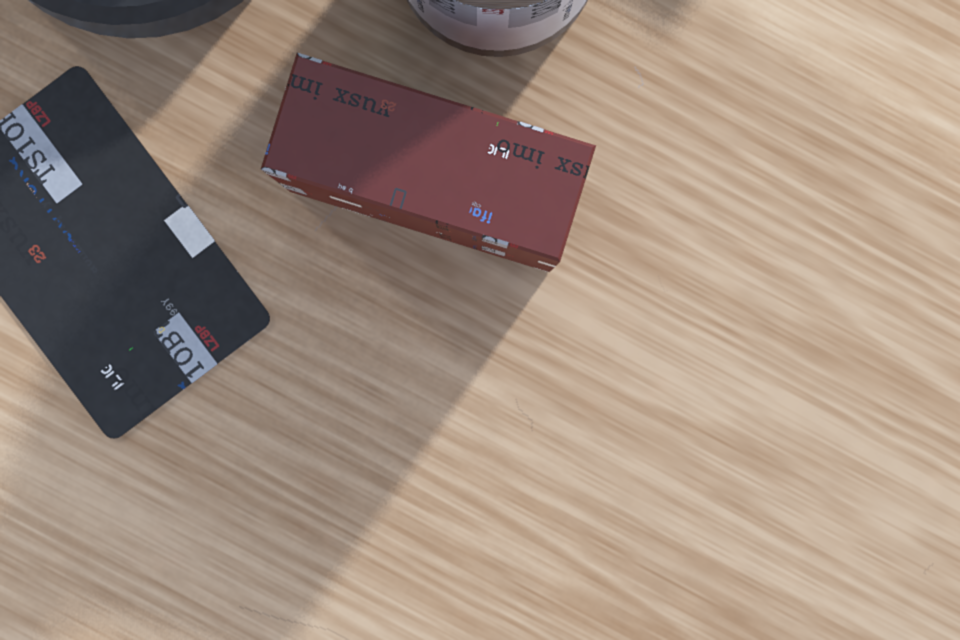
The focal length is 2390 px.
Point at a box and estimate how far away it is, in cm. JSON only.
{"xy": [427, 163], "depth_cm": 54.5}
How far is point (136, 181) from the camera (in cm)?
63.1
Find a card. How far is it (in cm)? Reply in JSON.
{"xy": [110, 258], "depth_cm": 63.1}
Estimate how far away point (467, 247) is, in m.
0.63
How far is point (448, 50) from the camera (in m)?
0.63
